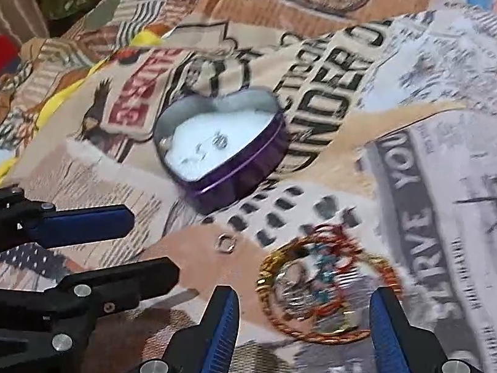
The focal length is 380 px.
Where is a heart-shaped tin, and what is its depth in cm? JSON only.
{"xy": [227, 182], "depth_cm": 25.0}
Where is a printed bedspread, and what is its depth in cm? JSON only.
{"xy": [480, 113], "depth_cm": 24.4}
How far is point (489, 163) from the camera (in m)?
0.217
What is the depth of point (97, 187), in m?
0.283
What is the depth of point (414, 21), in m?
0.367
